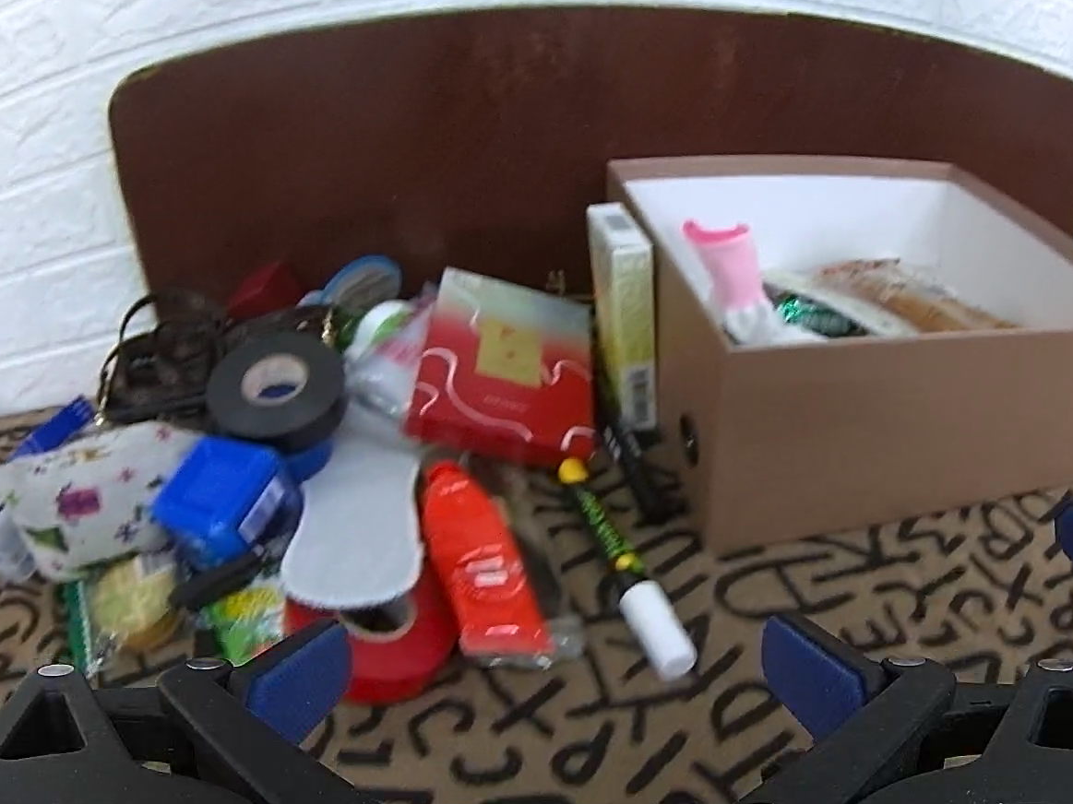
Prompt: What's the length of the vector from the red packet at pixel (482, 561) to the lettered cloth at pixel (855, 617)?
A) 35 cm
B) 17 cm
Response: B)

Prompt: What's the minimum gripper opening that fits around the red packet?
A) 2 cm
B) 4 cm
C) 6 cm
D) 10 cm
Response: B)

Prompt: I'd like the distance from the camera to the brown box.
A) 28 cm
B) 18 cm
C) 8 cm
D) 12 cm
Response: A)

Prompt: how far away is the red packet from the camera in this shot
A) 29 cm
B) 14 cm
Response: A)

Prompt: In three-dimensional space, how far apart are the pink-capped bottle at pixel (735, 276) and the white-capped marker at pixel (629, 571)?
A) 22 cm
B) 14 cm
C) 8 cm
Response: A)

